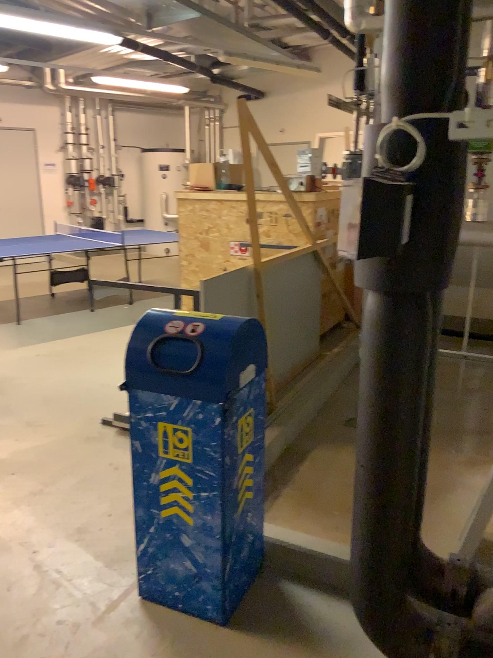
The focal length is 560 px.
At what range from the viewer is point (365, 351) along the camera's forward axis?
1346mm

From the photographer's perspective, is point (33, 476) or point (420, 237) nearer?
point (420, 237)

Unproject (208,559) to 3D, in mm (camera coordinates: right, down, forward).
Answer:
(-131, 793, 1946)

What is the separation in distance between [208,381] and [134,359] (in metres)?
0.28

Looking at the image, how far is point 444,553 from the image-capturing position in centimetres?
220

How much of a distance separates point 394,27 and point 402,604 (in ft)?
4.69

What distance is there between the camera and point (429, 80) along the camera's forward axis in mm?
1127

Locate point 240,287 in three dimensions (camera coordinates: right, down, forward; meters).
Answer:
(-0.04, -0.26, 3.55)

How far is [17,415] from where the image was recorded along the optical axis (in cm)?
367

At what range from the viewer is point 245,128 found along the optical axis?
3333 millimetres

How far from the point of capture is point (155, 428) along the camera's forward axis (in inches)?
74.4

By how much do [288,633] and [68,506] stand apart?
1.24m

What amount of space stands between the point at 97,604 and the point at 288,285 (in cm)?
264

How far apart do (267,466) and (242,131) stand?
194 centimetres

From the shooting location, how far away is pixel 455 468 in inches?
118

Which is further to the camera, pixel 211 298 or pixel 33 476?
pixel 211 298

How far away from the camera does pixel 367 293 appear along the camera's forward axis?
4.17ft

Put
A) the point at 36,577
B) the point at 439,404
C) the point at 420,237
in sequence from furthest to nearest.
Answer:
the point at 439,404, the point at 36,577, the point at 420,237

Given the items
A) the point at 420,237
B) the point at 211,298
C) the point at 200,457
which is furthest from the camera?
the point at 211,298

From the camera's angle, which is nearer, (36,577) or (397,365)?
(397,365)

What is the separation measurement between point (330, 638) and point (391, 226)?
1.51 m

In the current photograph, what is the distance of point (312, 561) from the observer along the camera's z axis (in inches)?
87.4

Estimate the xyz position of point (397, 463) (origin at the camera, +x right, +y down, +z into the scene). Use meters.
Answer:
(0.37, 0.33, 1.37)
